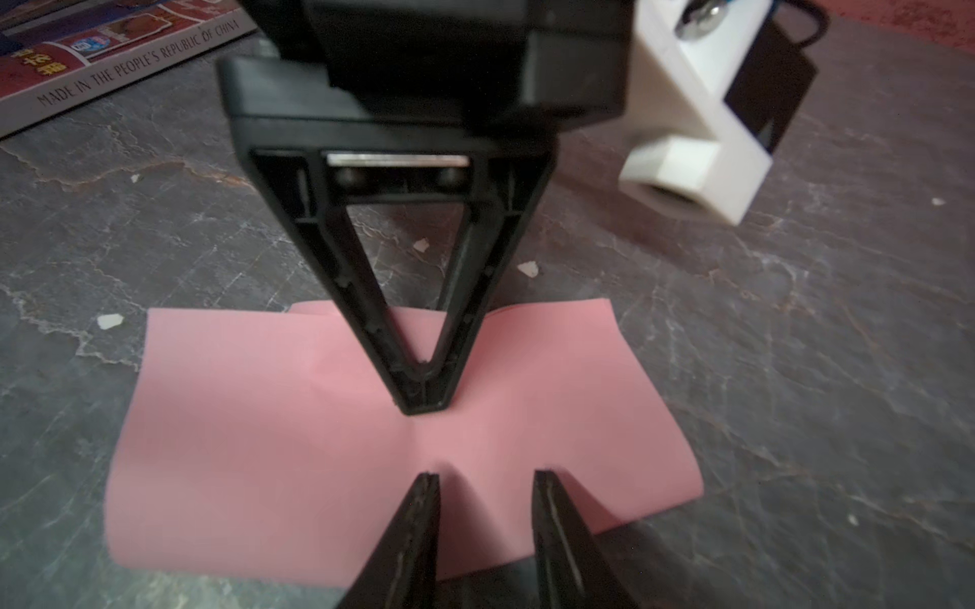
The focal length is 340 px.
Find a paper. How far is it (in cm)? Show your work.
Position in the image: (269, 460)
Opposite edges: (117, 444), (686, 442)
Span in the image = sqrt((686 - 117)^2 + (444 - 442)^2) = 569 px
True span: about 17.4 cm
Depth = focal length * true span / span in the image = 340 * 17.4 / 569 = 10.4 cm
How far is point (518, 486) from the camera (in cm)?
10.1
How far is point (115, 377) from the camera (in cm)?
11.3
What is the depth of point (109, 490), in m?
0.093
